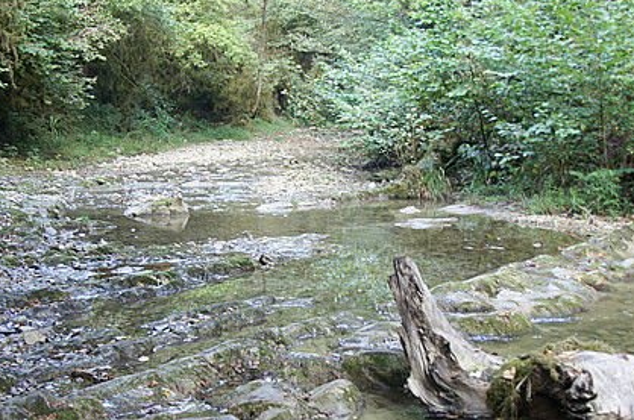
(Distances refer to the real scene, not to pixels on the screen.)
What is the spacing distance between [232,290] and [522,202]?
687cm

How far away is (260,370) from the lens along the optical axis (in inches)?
211

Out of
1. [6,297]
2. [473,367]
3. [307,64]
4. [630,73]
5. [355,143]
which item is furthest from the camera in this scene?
[307,64]

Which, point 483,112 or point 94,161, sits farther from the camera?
point 94,161

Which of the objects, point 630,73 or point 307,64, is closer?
point 630,73

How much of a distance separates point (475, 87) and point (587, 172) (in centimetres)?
265

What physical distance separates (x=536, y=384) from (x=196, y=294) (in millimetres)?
3873

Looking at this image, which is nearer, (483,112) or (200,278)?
(200,278)

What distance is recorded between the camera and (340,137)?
22290 mm

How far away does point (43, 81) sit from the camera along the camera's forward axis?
57.8ft

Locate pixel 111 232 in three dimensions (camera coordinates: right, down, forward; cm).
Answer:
(-312, 35, 1045)

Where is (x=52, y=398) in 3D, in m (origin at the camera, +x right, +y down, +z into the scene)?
(-1.75, 1.25, 4.47)

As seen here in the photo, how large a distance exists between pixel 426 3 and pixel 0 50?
9225 millimetres

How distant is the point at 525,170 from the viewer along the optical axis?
43.5ft

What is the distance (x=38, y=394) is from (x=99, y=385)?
51 cm

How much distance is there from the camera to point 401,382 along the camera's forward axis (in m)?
5.31

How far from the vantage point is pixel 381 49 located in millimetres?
17114

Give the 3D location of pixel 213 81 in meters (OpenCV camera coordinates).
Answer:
(-3.99, -4.88, 26.99)

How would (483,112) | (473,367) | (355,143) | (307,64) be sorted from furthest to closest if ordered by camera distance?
(307,64), (355,143), (483,112), (473,367)

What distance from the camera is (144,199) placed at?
13.2 m

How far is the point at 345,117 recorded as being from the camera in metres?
16.7

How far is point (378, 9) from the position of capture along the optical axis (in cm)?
2146

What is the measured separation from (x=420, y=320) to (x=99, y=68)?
2021 centimetres
